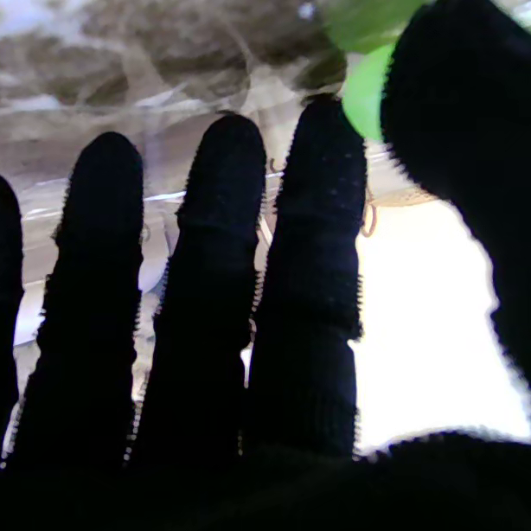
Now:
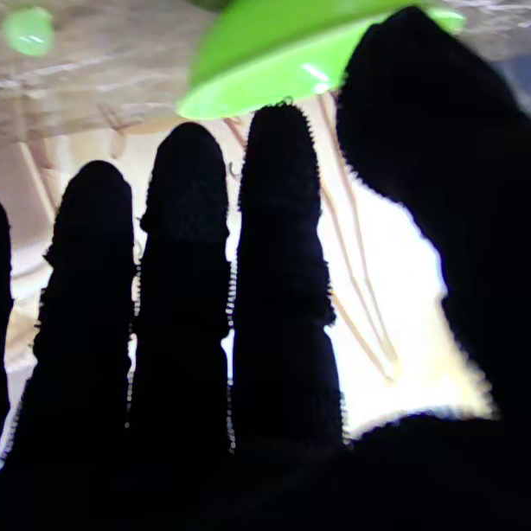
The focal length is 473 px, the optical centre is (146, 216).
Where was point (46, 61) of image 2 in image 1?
hidden
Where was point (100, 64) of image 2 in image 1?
hidden
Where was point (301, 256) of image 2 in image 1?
on the gripper
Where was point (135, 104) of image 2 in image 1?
hidden
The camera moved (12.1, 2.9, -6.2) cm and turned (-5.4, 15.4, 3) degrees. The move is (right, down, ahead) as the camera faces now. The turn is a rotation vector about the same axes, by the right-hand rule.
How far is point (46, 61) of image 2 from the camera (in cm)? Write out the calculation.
In image 1: hidden, so can't triangulate
Depth by eye ≈ 26.6 cm
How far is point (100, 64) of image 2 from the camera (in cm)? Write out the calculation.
In image 1: hidden, so can't triangulate
Depth by eye ≈ 29.1 cm
